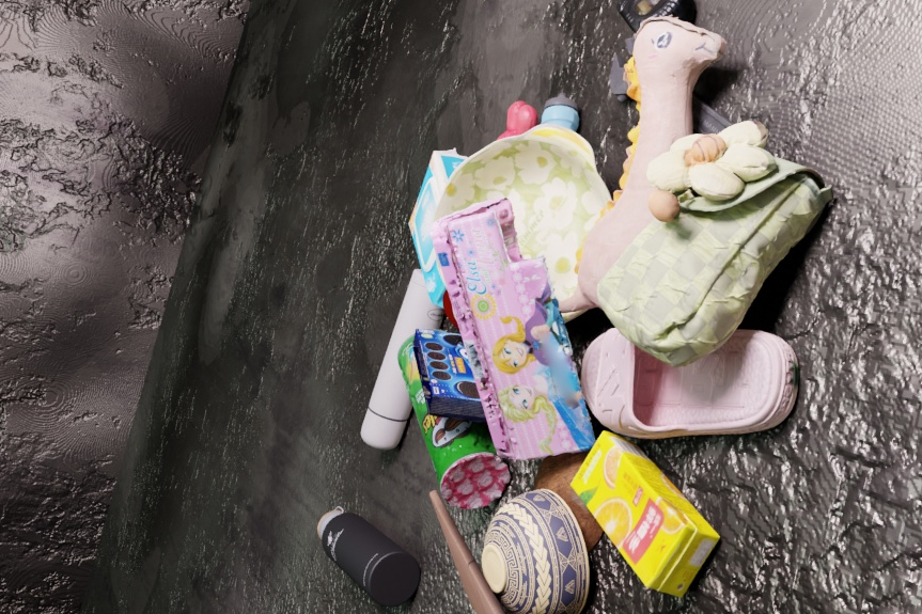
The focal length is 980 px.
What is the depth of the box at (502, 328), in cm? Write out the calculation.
Edges: (472, 206), (552, 456)
Real span parallel to the image plane ≈ 23.1 cm
Span in pixels = sqrt((552 - 472)^2 + (456 - 206)^2) = 262 px
Distance = focal length * real span / span in pixels = 980 * 23.1 / 262 = 86.4 cm
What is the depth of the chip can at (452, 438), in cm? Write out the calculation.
Edges: (402, 344), (489, 504)
Real span parallel to the image plane ≈ 19.6 cm
Span in pixels = sqrt((489 - 402)^2 + (504 - 344)^2) = 182 px
Distance = focal length * real span / span in pixels = 980 * 19.6 / 182 = 105.5 cm
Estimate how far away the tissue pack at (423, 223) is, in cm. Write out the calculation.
Edges: (453, 150), (431, 301)
Real span parallel to the image plane ≈ 18.3 cm
Span in pixels = sqrt((453 - 431)^2 + (301 - 150)^2) = 153 px
Distance = focal length * real span / span in pixels = 980 * 18.3 / 153 = 117.2 cm
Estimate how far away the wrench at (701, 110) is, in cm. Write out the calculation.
Edges: (625, 40), (730, 127)
Real span parallel to the image plane ≈ 12.3 cm
Span in pixels = sqrt((730 - 625)^2 + (127 - 40)^2) = 136 px
Distance = focal length * real span / span in pixels = 980 * 12.3 / 136 = 88.6 cm
